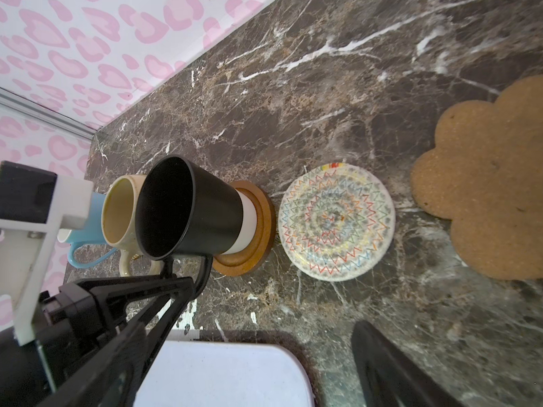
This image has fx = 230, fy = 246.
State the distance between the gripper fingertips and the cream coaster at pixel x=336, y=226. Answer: ~14.6 centimeters
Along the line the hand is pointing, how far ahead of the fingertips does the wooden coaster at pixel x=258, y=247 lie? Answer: ~14.2 centimeters
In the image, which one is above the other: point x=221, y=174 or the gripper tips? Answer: point x=221, y=174
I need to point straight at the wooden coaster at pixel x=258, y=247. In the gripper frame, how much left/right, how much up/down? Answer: right by 1.6 centimeters, then down by 6.5 centimeters
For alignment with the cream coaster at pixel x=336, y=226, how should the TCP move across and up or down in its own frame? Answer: right by 8.4 centimeters, then down by 2.5 centimeters
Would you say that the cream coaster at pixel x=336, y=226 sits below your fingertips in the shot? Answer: no
